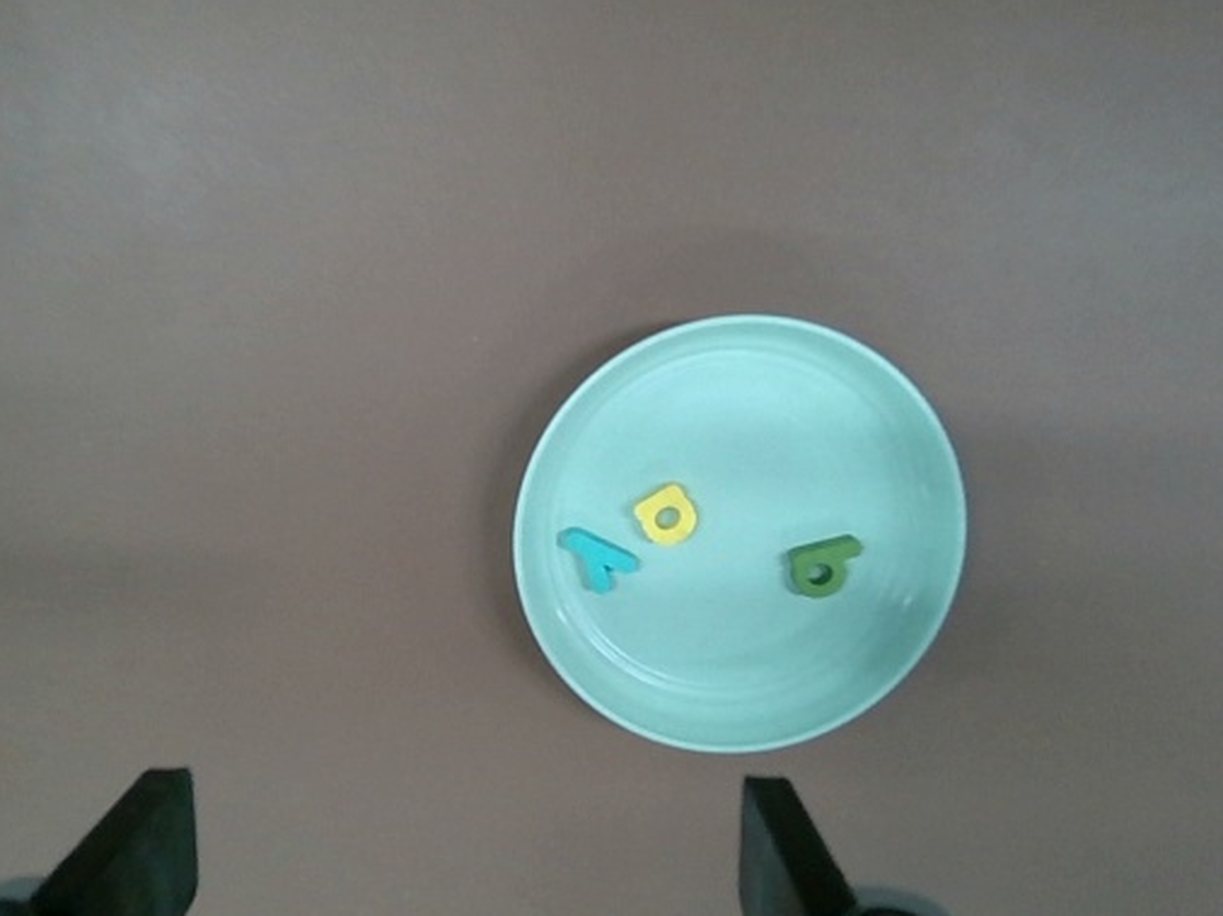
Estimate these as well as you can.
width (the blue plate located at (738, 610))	19.6 centimetres
